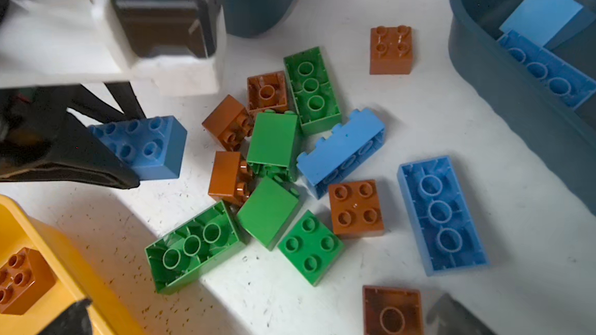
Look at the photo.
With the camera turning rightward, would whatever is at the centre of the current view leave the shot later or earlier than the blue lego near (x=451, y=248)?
earlier

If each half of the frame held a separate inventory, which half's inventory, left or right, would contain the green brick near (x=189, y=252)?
left

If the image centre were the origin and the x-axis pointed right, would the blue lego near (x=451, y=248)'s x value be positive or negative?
positive

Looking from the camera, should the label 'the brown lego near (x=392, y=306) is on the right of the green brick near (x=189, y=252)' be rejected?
no

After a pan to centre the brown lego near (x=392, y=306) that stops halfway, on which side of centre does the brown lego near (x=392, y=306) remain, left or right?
right

